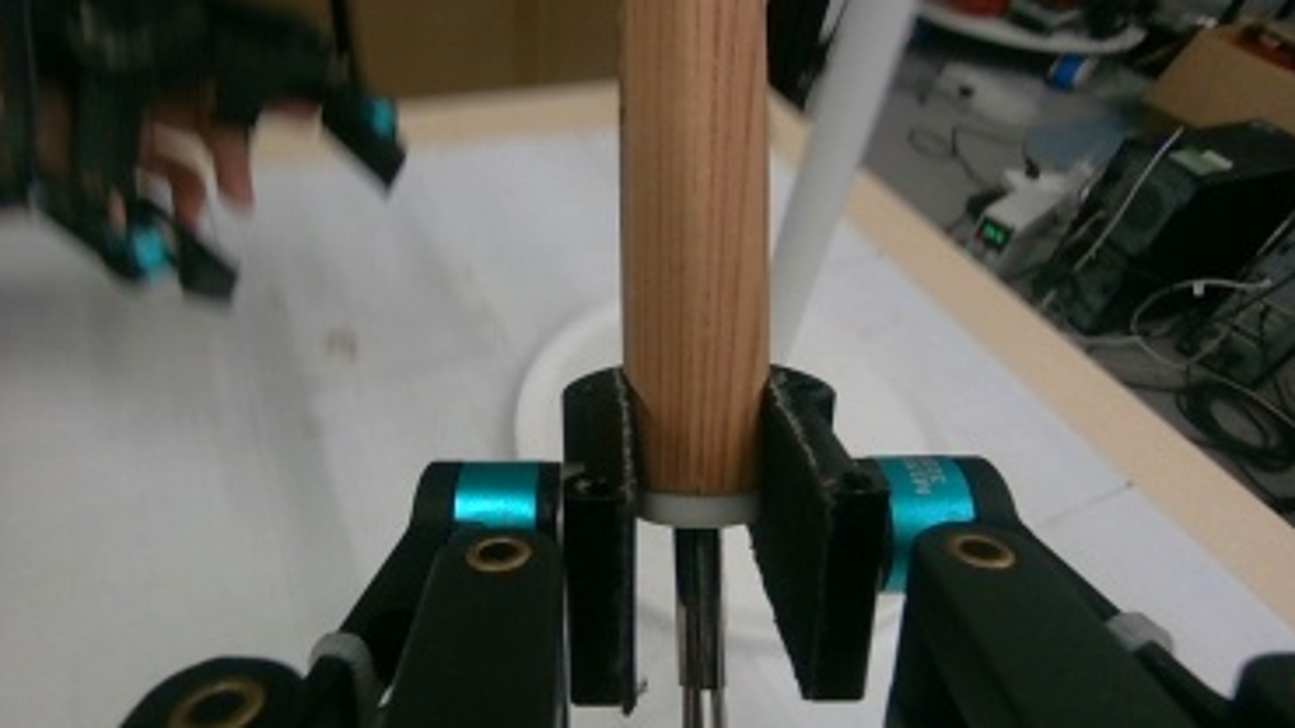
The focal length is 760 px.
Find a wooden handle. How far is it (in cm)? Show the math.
Position in the image: (691, 26)
Edges: (623, 242), (763, 240)
Span in the image = √((763 - 623)² + (242 - 240)²) = 140 px
Real span ≈ 1.7 cm
Depth = focal length · real span / span in the image = 760 · 1.7 / 140 = 9.2 cm
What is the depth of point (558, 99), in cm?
61.8
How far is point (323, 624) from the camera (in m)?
0.279
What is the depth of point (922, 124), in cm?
211.6
